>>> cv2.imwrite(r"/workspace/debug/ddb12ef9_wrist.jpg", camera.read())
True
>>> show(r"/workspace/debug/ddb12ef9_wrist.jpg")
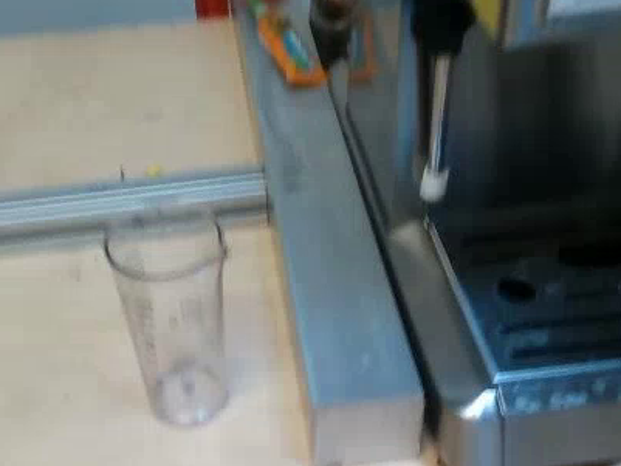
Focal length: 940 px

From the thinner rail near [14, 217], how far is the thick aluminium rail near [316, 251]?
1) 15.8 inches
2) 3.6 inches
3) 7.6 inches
3) 7.6 inches
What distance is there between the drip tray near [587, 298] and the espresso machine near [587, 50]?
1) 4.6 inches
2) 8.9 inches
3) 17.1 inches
1) 4.6 inches
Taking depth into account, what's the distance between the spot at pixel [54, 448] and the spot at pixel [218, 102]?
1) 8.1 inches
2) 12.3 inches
2) 12.3 inches
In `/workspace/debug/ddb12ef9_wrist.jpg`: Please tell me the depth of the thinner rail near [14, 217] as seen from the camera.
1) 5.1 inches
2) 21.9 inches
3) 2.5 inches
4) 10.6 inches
2) 21.9 inches
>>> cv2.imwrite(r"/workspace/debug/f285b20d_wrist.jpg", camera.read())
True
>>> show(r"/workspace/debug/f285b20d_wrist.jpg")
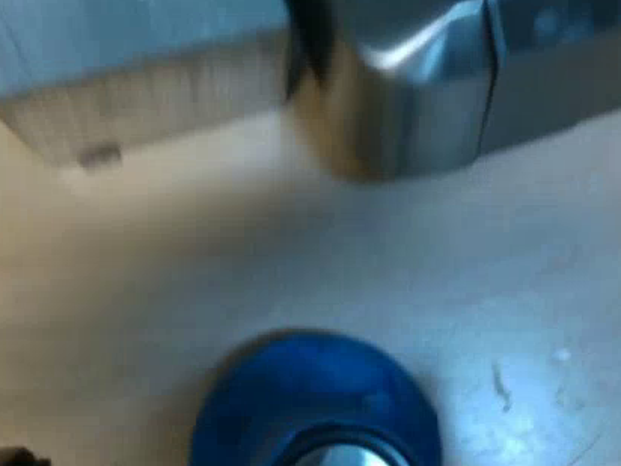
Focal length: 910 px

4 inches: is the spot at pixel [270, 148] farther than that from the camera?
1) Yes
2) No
1) Yes
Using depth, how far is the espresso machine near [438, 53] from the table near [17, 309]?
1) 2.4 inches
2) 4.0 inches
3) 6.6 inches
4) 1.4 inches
2) 4.0 inches
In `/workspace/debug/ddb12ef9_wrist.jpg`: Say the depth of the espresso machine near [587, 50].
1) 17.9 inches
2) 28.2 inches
1) 17.9 inches
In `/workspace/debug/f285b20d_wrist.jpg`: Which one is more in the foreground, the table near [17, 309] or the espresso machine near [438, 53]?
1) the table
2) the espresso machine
2) the espresso machine
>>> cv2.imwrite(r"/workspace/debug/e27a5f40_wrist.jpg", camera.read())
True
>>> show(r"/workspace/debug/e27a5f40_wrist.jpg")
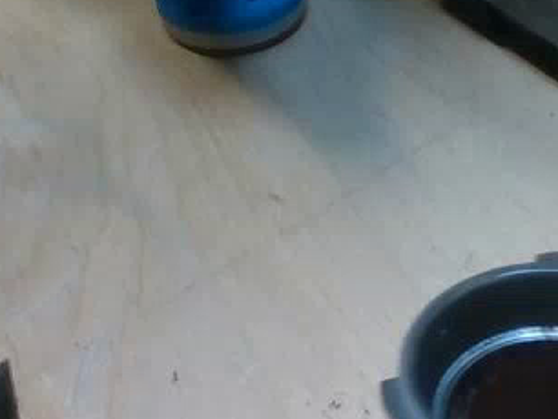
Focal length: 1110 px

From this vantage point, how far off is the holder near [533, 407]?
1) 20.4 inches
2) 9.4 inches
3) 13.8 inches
2) 9.4 inches
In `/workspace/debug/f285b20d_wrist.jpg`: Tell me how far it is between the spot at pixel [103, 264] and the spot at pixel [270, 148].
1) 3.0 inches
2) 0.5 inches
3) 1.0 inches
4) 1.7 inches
4) 1.7 inches
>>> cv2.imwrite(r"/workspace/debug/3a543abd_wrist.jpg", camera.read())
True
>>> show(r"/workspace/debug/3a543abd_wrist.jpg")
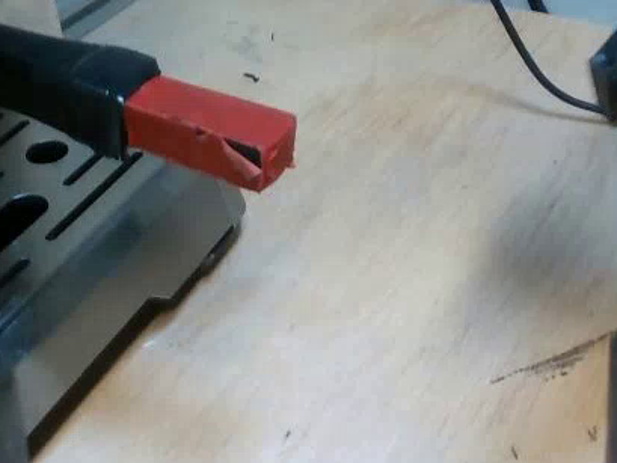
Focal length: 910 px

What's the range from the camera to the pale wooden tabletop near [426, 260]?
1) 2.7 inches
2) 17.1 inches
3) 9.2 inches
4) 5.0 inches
2) 17.1 inches
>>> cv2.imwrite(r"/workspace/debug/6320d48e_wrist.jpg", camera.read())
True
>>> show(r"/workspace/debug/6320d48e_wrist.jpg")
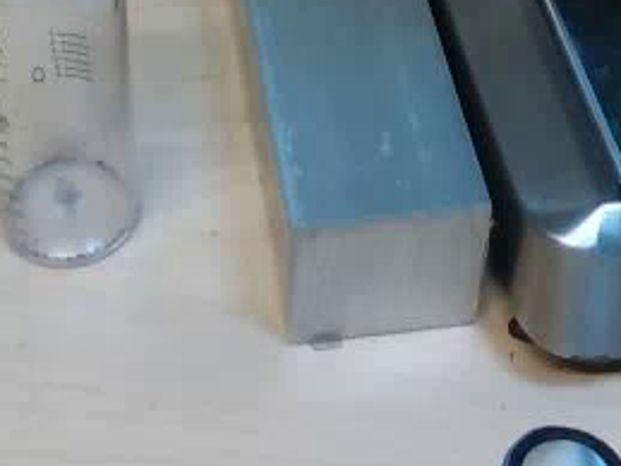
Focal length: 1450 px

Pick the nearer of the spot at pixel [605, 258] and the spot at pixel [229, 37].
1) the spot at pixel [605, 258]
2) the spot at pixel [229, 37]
1) the spot at pixel [605, 258]
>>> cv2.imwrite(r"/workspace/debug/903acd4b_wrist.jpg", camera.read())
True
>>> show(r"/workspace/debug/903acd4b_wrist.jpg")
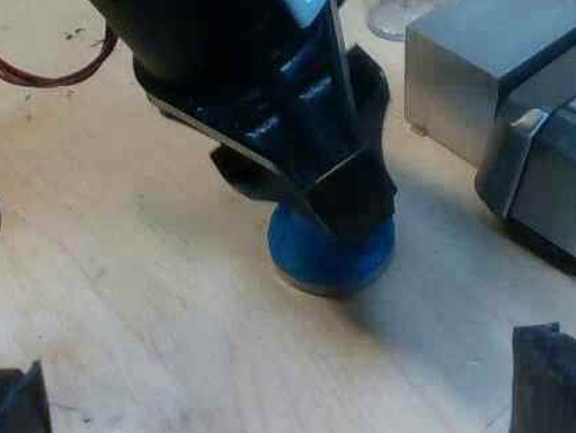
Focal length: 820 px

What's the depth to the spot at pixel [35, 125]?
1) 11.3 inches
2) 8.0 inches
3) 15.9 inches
3) 15.9 inches
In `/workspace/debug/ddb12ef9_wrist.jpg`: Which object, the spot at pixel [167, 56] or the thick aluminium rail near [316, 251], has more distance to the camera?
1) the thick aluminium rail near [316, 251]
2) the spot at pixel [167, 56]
2) the spot at pixel [167, 56]
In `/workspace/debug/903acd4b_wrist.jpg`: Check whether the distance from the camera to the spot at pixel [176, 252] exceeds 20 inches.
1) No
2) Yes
1) No
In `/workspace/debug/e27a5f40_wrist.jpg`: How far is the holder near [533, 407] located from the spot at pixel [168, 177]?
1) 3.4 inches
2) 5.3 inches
2) 5.3 inches
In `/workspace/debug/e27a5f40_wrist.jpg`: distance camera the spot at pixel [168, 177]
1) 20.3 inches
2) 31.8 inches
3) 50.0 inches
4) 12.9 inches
4) 12.9 inches
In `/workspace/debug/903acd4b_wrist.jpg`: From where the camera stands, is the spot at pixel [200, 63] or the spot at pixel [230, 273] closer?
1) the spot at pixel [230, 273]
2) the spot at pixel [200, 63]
2) the spot at pixel [200, 63]
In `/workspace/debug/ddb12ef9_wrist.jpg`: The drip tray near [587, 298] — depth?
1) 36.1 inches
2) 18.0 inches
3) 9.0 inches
2) 18.0 inches
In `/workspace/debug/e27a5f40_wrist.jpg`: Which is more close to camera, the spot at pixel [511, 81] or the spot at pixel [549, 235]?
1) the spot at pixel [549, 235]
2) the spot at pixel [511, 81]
1) the spot at pixel [549, 235]
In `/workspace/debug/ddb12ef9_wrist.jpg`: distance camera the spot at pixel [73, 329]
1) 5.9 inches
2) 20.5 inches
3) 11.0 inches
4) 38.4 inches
2) 20.5 inches
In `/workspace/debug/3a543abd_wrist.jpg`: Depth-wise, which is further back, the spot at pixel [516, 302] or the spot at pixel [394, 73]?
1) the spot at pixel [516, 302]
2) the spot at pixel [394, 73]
2) the spot at pixel [394, 73]
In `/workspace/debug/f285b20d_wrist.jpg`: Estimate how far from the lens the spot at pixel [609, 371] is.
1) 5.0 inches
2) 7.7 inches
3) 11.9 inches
2) 7.7 inches
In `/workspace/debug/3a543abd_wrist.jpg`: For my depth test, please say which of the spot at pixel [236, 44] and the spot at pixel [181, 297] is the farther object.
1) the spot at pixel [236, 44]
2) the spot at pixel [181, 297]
1) the spot at pixel [236, 44]
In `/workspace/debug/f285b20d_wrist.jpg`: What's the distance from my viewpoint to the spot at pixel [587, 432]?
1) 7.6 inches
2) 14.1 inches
1) 7.6 inches
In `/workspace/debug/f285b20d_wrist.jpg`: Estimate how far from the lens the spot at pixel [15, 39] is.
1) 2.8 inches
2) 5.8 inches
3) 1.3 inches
2) 5.8 inches
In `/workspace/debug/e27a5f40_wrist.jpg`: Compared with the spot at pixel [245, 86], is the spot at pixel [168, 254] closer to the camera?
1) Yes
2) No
1) Yes
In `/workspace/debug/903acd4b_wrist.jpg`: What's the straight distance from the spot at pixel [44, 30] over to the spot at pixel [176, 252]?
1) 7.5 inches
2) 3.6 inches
1) 7.5 inches
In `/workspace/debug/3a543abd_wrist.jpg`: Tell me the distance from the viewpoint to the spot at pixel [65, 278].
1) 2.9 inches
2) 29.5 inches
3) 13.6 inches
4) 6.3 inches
3) 13.6 inches
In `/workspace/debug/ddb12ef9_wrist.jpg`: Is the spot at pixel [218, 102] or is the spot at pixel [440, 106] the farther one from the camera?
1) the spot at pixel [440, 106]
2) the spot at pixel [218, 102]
2) the spot at pixel [218, 102]
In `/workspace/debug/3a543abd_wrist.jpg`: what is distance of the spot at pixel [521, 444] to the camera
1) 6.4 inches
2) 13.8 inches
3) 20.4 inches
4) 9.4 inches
2) 13.8 inches
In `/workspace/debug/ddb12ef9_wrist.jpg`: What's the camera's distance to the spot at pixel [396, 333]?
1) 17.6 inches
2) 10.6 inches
1) 17.6 inches
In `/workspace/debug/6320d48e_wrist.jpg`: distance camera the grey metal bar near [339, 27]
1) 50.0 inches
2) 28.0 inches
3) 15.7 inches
3) 15.7 inches
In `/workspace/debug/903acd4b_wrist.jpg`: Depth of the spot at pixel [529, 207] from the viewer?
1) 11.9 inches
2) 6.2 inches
1) 11.9 inches
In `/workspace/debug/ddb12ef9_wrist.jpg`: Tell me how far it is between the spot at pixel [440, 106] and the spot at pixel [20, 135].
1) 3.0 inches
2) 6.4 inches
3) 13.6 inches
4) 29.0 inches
3) 13.6 inches
